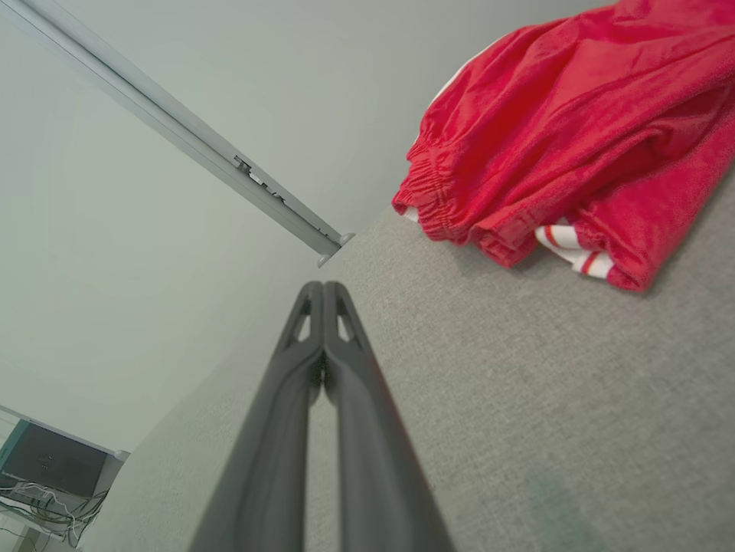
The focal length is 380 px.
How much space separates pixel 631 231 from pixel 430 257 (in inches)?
5.51

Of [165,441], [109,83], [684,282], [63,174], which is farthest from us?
[63,174]

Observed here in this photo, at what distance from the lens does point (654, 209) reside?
0.571ft

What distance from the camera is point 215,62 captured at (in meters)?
0.575

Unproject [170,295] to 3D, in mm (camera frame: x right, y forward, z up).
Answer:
(-450, 819, -44)

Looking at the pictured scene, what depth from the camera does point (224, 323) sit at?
2.898 feet

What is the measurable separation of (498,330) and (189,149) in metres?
0.636

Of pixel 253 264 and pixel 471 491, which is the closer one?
pixel 471 491

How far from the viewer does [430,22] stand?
0.589 meters

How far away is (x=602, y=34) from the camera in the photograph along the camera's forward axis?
219 millimetres

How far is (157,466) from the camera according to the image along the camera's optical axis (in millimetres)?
457

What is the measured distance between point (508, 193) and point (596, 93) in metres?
0.059

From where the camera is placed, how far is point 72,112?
58.2 cm

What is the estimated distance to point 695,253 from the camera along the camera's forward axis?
0.559 ft

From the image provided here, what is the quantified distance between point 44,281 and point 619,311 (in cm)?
100.6

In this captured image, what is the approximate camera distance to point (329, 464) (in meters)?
0.242

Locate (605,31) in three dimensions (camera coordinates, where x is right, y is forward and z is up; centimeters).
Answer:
(13.3, 21.8, 13.7)

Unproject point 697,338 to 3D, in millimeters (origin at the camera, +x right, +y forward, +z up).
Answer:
(126, 154, -24)

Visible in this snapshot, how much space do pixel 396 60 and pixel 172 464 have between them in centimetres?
66.2

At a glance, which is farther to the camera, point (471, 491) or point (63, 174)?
point (63, 174)

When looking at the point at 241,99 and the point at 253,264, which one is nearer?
the point at 241,99

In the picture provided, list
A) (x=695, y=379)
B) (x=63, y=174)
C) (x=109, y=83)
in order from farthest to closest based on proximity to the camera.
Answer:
(x=63, y=174)
(x=109, y=83)
(x=695, y=379)
